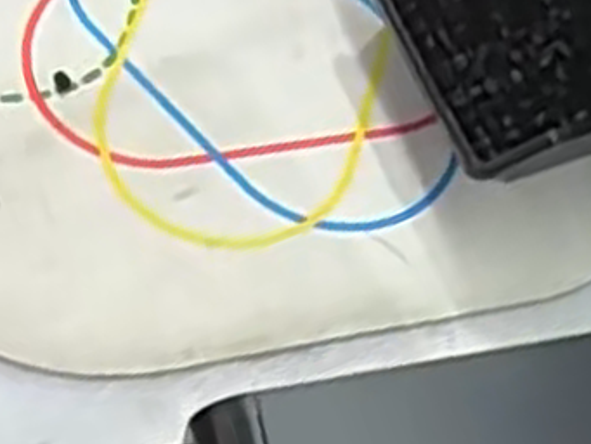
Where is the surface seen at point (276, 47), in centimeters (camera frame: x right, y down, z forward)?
(-0.8, -7.1, 52.1)

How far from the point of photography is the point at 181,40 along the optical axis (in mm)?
517

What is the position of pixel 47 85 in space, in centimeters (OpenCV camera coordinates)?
(-9.7, -5.3, 49.4)

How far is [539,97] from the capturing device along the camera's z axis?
493mm

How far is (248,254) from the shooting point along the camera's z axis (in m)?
0.479

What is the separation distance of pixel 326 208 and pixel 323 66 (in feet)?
0.214

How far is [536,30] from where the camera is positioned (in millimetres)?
512

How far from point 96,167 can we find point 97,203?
17 millimetres

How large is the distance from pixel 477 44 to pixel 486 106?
31 mm

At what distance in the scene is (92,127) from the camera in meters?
0.494

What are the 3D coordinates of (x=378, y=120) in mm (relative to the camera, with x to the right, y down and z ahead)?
(33, -40, 513)

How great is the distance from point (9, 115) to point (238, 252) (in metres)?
0.104

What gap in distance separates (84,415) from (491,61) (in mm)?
203

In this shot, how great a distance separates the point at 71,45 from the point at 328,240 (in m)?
0.127

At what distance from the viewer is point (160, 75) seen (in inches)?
20.17

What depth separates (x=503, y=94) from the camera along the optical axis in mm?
490

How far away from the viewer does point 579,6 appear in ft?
1.712

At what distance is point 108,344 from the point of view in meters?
0.450
